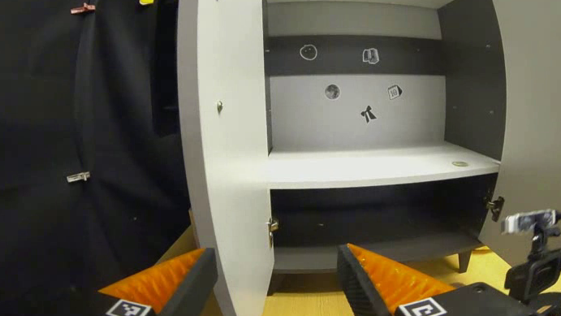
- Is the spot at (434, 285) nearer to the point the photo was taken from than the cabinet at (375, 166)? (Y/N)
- Y.
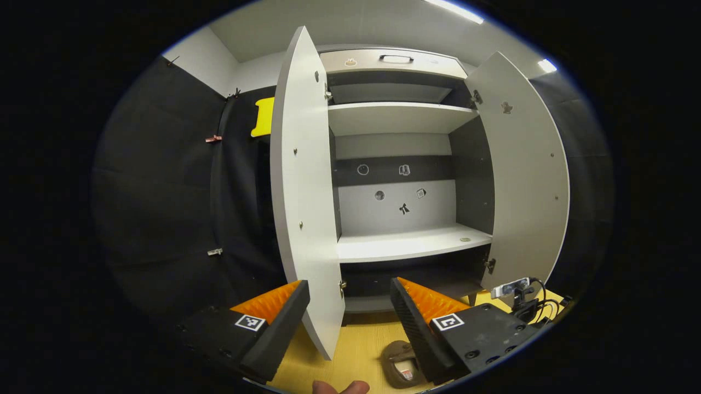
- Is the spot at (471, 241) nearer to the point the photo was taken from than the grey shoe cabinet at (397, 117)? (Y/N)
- Y.
